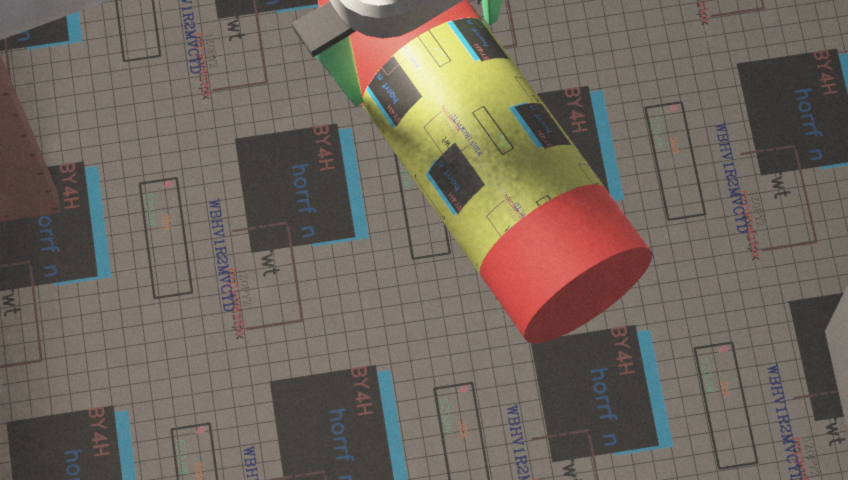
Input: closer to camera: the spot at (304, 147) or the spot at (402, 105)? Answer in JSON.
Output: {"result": "spot at (402, 105)"}
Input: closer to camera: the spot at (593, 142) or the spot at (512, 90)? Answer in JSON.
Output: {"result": "spot at (512, 90)"}
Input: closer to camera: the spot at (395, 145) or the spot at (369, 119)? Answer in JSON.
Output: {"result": "spot at (395, 145)"}
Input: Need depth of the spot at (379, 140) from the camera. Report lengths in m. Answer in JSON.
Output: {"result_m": 2.40}
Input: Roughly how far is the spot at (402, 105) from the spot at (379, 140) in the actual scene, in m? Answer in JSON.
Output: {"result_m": 1.18}
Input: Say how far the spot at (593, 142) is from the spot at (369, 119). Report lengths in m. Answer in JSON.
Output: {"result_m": 0.22}
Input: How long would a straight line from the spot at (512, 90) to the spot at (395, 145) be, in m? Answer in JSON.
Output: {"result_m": 0.07}
